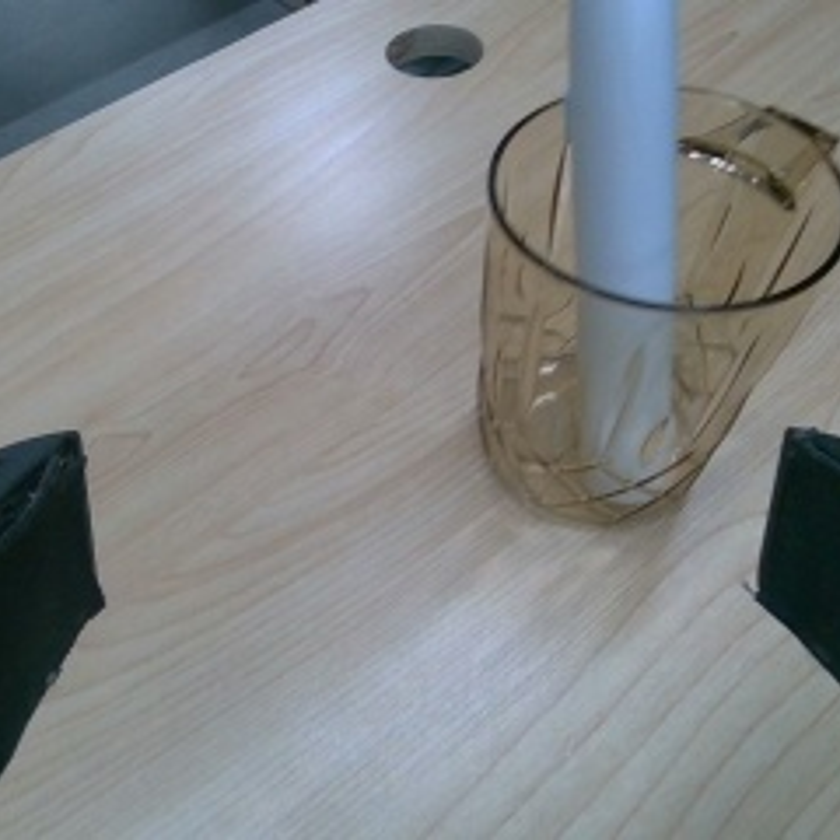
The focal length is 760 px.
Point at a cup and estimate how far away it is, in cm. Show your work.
Location: (652, 351)
Edge pixels: (483, 299), (804, 312)
Size in pixels = √((804 - 483)² + (312 - 299)²) = 321 px
Physical size ≈ 6.9 cm
Depth = focal length · physical size / size in pixels = 760 · 6.9 / 321 = 16.3 cm
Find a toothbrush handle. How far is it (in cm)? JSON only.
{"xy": [624, 190], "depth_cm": 17.8}
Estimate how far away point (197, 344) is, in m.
0.286
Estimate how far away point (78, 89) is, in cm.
146.7
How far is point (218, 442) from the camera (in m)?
0.260
